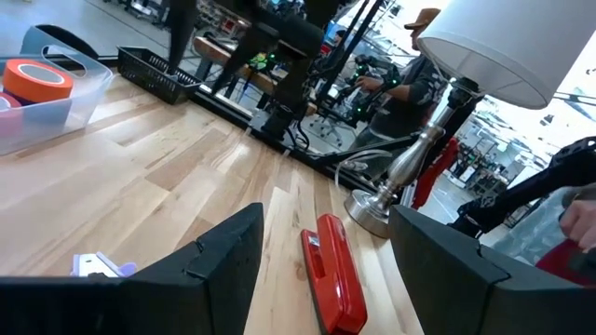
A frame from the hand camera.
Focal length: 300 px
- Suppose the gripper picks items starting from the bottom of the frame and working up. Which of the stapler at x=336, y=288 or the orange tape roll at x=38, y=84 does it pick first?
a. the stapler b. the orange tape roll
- a
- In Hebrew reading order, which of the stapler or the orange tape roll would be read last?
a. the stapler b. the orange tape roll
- b
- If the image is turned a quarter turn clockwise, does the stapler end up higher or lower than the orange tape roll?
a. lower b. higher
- a
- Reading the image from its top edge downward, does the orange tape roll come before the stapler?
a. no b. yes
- b
